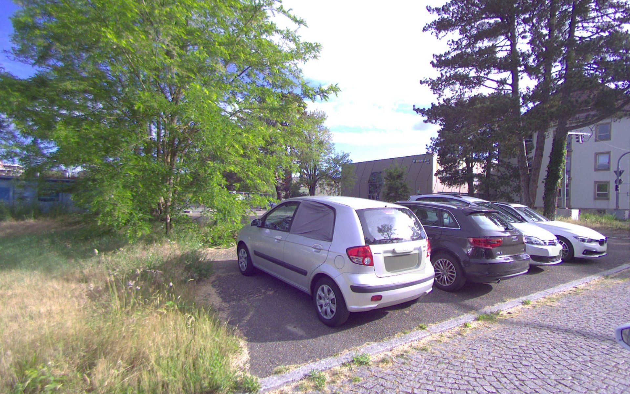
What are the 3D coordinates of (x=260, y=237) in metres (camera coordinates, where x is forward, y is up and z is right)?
(5.07, -0.58, -0.90)

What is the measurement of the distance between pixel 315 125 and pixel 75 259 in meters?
6.69

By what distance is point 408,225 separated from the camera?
4464 mm

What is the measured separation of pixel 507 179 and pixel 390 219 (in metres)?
44.7

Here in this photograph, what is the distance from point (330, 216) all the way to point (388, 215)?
1219 mm

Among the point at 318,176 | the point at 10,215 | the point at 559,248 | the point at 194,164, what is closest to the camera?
the point at 194,164

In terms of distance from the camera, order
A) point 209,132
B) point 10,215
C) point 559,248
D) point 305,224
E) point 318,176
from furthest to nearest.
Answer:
1. point 318,176
2. point 10,215
3. point 559,248
4. point 209,132
5. point 305,224

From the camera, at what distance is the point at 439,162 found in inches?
2093

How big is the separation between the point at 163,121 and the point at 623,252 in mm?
13766

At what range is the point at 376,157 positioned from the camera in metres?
72.0

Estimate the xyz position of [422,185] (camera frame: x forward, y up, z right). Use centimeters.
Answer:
(6170, 256, 2007)

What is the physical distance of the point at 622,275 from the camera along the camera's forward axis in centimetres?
713

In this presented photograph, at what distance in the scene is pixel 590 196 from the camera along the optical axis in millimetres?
40577

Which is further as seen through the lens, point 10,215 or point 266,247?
point 10,215

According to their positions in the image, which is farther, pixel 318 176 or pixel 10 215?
pixel 318 176

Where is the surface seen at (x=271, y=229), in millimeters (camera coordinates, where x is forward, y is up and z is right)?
(5056, -453, -725)

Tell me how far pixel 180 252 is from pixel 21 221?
746 cm

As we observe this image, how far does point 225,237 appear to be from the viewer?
8.81 m

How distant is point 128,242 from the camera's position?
6.61 meters

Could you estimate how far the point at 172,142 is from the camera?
958cm

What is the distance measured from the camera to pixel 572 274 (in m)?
7.02

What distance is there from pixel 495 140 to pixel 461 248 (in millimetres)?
16444

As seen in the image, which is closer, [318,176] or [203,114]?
[203,114]
